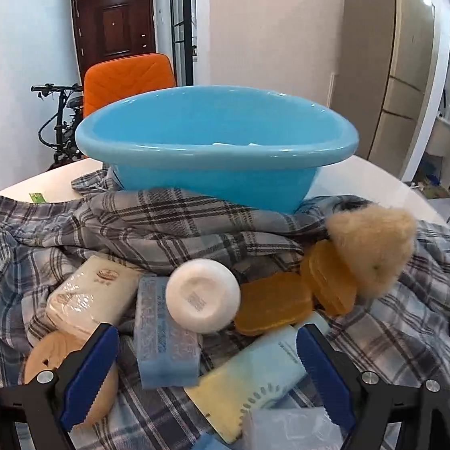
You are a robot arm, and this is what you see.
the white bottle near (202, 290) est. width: 38 mm
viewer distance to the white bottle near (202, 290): 122 mm
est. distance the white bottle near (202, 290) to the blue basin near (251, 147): 88 mm
